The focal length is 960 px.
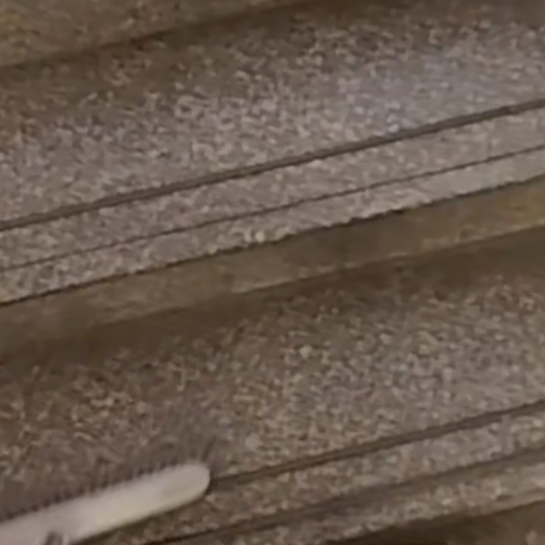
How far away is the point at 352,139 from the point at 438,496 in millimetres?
417

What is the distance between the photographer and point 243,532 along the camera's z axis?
1.068 metres

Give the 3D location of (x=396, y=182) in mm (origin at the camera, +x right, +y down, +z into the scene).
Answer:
(139, -101, 1080)

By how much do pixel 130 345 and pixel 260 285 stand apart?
0.584ft

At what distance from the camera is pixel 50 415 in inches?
45.23

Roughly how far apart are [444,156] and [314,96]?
169mm

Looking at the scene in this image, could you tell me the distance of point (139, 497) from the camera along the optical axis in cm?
102.9

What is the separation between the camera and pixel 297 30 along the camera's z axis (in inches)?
46.28

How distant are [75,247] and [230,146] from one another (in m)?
0.212

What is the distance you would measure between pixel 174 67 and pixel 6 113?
0.210m

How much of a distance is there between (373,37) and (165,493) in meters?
0.592

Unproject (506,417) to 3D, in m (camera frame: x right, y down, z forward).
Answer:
(0.270, 0.167, 1.114)

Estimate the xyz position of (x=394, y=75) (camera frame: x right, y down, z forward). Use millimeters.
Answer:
(145, -234, 1142)

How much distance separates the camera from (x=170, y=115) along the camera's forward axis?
1.130 m

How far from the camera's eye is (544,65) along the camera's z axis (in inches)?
44.85

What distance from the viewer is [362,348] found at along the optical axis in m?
1.162

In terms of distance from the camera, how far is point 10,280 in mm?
1044

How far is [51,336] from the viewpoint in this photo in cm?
119.7
